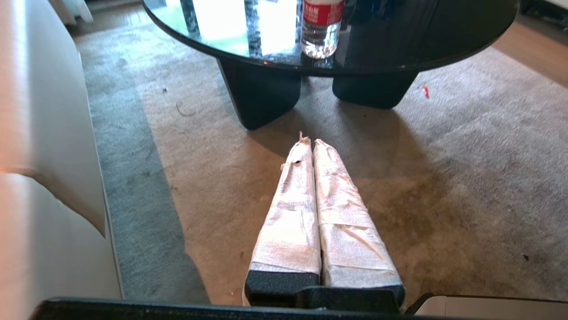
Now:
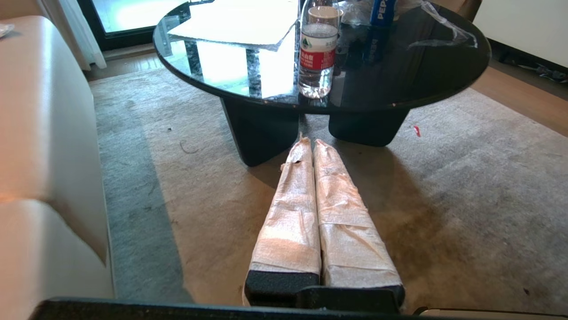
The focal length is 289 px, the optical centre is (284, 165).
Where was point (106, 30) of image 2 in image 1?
out of view
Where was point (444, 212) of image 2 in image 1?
[450, 178]
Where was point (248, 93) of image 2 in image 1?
[247, 52]
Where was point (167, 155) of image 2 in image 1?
[163, 118]
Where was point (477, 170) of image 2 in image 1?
[486, 134]
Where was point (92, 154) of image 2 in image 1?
[83, 119]
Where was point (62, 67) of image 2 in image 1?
[39, 22]
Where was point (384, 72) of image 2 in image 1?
[396, 27]
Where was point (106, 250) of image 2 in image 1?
[104, 219]
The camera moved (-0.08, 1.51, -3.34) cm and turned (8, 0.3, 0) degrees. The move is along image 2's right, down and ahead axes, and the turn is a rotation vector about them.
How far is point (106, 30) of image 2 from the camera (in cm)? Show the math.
Match in image 1: out of view, so can't triangulate
Depth ≈ 170.6 cm
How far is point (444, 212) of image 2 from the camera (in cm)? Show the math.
Match in image 1: (450, 178)
Lens distortion: small
Without the rotation = (450, 178) rotated by (-8, -0.3, 0) degrees = (451, 219)
Disparity in x = 451 − 444 = 7 px, too small to triangulate
Depth ≈ 89.8 cm
